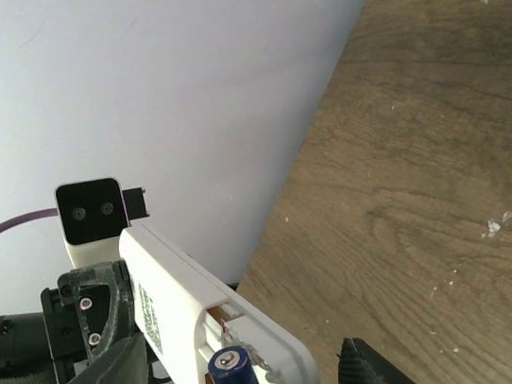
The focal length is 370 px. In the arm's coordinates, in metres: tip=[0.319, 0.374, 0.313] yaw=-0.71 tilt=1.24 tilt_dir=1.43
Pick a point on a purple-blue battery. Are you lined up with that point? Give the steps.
Purple-blue battery: pixel (230, 368)
Where the gripper would land if lowered straight down: (251, 360)
Offset right in the picture ≈ 0.005 m, ignoring height (the point only appears left of the landing spot because of the viewpoint)
Offset up in the picture ≈ -0.002 m
Picture right, in the arm's axes = (cos(yaw), sin(yaw)) = (cos(-0.71), sin(-0.71)) = (0.758, -0.652)
Picture up, in the arm's axes = (-sin(yaw), cos(yaw)) = (0.652, 0.758)
Move = offset right × picture right + offset up × picture up = 0.005 × (0.758, -0.652) + (-0.002) × (0.652, 0.758) = (0.002, -0.005) m
New position = tip + move = (0.319, 0.374) + (0.002, -0.005) = (0.321, 0.369) m
Length of the move = √(0.002² + (-0.005)²) = 0.005 m
Lined up (within 0.02 m)? 0.005 < 0.02, so yes
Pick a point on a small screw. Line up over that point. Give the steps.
Small screw: pixel (84, 303)
Where the gripper would land if lowered straight down: (251, 360)
Offset right in the picture ≈ -0.143 m
Offset up in the picture ≈ 0.046 m
Picture right, in the arm's axes = (cos(yaw), sin(yaw)) = (cos(-0.71), sin(-0.71)) = (0.758, -0.652)
Picture up, in the arm's axes = (-sin(yaw), cos(yaw)) = (0.652, 0.758)
Move = offset right × picture right + offset up × picture up = -0.143 × (0.758, -0.652) + 0.046 × (0.652, 0.758) = (-0.078, 0.128) m
New position = tip + move = (0.319, 0.374) + (-0.078, 0.128) = (0.241, 0.502) m
Length of the move = √((-0.078)² + 0.128²) = 0.150 m
Lined up already (within 0.02 m)? 0.150 ≥ 0.02, so no
